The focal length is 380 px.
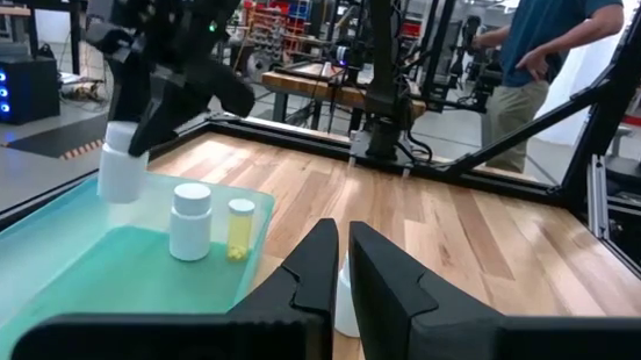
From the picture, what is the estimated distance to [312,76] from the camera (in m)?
1.928

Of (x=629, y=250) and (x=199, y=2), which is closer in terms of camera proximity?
(x=199, y=2)

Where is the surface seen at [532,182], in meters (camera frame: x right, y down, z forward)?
(0.429, 0.006, 0.768)

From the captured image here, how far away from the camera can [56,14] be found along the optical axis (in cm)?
368.9

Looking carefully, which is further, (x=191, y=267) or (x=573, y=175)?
(x=573, y=175)

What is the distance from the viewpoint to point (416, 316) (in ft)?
0.207

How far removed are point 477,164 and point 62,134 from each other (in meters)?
3.206

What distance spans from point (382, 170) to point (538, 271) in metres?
0.335

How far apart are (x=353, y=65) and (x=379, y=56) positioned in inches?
51.83

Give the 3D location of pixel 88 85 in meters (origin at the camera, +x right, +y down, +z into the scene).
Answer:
(-2.382, -0.972, 3.767)

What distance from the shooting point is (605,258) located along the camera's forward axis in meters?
0.559

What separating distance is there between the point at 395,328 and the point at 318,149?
70.9cm

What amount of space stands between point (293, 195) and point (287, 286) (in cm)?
51.3

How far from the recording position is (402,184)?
0.700 meters

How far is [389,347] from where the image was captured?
3.03 inches

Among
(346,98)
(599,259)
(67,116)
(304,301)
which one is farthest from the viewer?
(67,116)

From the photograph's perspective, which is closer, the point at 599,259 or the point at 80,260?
the point at 80,260

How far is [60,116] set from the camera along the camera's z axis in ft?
10.652

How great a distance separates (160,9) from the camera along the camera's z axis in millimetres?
312

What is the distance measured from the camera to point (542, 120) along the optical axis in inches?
26.73

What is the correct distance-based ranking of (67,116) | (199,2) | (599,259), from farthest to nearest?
(67,116) → (599,259) → (199,2)

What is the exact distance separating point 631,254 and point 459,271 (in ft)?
1.590

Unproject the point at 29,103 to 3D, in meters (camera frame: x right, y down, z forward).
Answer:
(-2.378, -0.621, 2.978)
